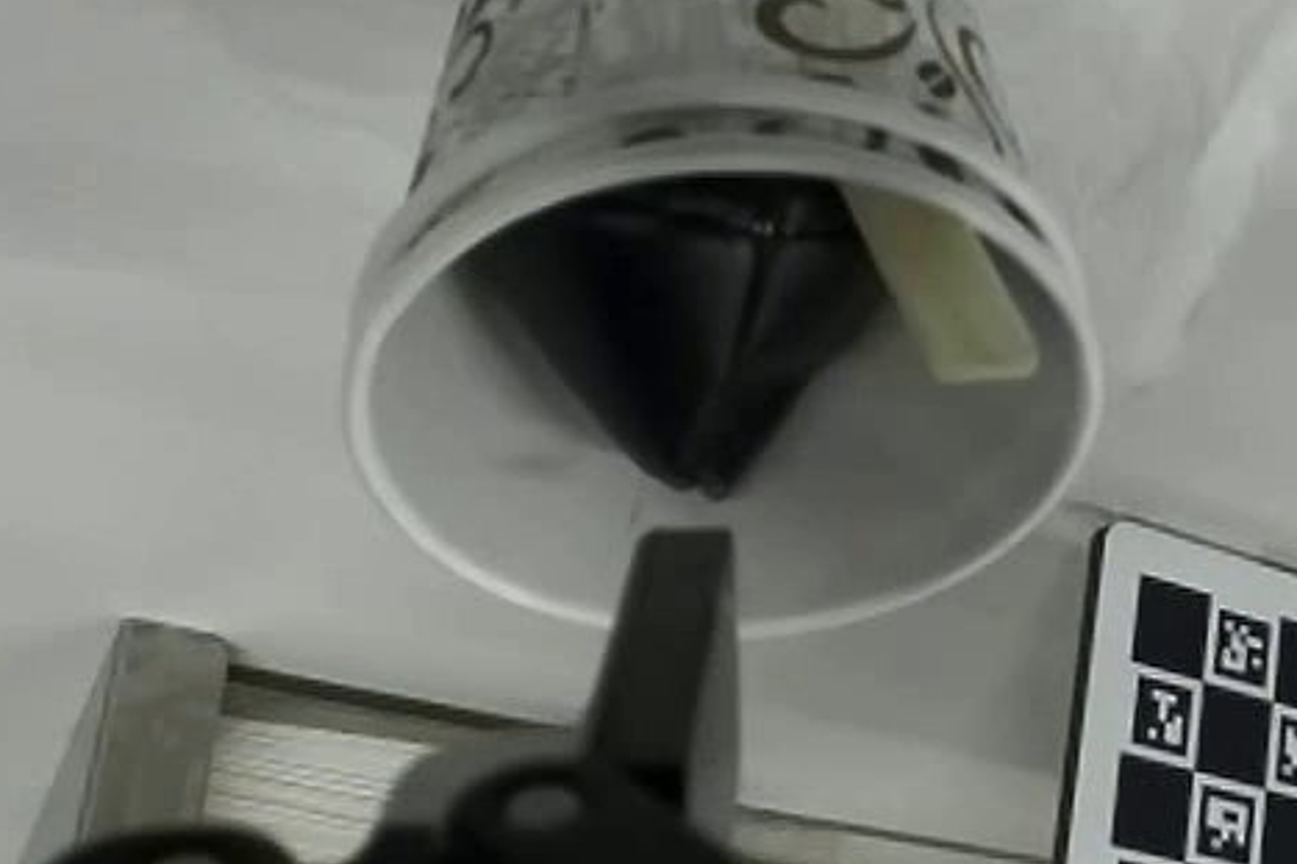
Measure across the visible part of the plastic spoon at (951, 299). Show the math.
True span ≈ 2.4 cm
Endpoints: (893, 194), (997, 381)
Apparent span = √((997 − 893)² + (381 − 194)²) = 214 px
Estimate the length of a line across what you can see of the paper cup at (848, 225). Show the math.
True span ≈ 8.4 cm
Endpoints: (438, 75), (1088, 313)
Apparent span = √((1088 − 438)² + (313 − 75)²) = 692 px
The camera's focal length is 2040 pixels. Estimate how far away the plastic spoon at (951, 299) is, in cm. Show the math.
Depth = focal length × true span ÷ apparent span = 2040 × 2.4 ÷ 214 = 22.9 cm
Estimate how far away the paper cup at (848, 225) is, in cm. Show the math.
Depth = focal length × true span ÷ apparent span = 2040 × 8.4 ÷ 692 = 24.8 cm
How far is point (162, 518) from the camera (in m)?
0.442
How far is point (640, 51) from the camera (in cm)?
22.8
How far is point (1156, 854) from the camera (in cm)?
44.1
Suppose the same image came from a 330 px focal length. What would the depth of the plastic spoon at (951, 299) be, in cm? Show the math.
Depth = focal length × true span ÷ apparent span = 330 × 2.4 ÷ 214 = 3.7 cm
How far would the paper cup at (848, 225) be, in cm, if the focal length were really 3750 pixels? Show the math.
Depth = focal length × true span ÷ apparent span = 3750 × 8.4 ÷ 692 = 45.5 cm
